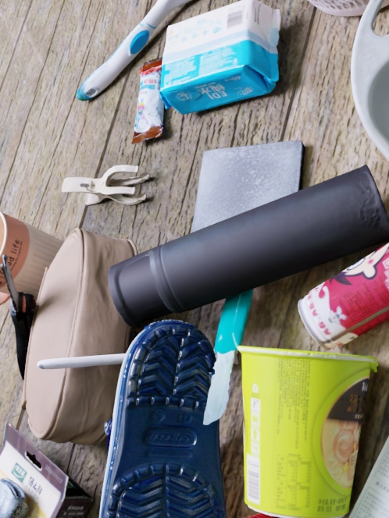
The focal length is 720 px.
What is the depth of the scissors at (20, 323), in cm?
71.1
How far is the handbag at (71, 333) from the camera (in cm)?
71.3
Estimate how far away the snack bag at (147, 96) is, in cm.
82.8
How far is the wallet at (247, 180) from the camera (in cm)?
71.6
